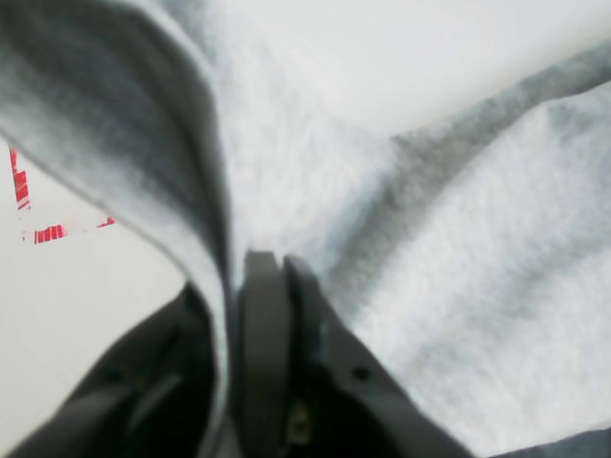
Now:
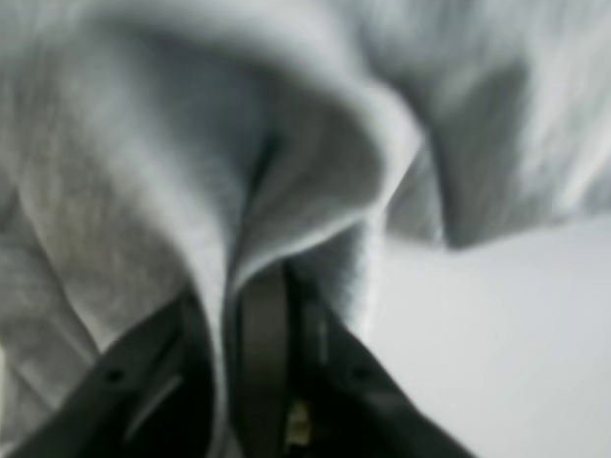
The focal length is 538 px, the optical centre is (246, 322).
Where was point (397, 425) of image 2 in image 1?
on the gripper
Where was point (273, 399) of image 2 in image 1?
on the gripper
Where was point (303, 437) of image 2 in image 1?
on the gripper
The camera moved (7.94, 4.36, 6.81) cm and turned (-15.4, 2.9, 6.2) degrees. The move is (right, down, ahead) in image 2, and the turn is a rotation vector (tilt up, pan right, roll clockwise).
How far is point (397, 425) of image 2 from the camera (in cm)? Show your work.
In image 1: it moves with the camera, so can't triangulate
Depth by eye ≈ 7.4 cm
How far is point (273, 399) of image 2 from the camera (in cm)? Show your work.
In image 1: it moves with the camera, so can't triangulate
Depth by eye ≈ 9.6 cm
